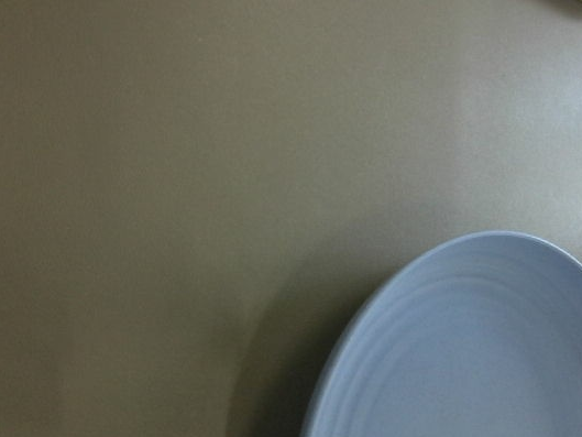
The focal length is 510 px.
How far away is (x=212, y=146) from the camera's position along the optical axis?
233 millimetres

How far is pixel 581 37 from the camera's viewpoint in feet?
1.247

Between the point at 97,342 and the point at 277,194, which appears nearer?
the point at 97,342

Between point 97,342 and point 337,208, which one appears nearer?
point 97,342

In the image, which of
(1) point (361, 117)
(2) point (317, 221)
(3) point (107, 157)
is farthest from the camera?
(1) point (361, 117)

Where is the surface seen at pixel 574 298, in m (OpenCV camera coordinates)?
(0.155, 0.044, 0.285)

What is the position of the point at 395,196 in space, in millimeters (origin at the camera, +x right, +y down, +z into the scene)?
(57, -12, 278)

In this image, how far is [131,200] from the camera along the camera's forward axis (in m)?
0.212

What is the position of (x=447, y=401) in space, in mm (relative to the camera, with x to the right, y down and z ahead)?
(78, 92, 261)

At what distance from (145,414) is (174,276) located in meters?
0.056

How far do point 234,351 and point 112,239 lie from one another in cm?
7.2

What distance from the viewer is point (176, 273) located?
21.8 cm

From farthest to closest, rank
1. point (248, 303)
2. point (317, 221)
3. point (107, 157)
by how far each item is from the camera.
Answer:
point (317, 221) → point (248, 303) → point (107, 157)

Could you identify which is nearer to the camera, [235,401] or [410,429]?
[235,401]

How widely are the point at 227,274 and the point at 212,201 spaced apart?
3.3cm

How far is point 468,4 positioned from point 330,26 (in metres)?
0.110

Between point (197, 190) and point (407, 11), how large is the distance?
170mm

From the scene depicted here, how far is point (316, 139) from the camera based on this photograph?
0.259m

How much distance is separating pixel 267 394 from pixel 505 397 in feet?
0.444

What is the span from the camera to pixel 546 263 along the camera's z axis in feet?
0.893

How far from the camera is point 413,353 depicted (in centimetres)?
25.1

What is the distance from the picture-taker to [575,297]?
0.285 metres

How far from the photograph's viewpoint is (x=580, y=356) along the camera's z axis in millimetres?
294
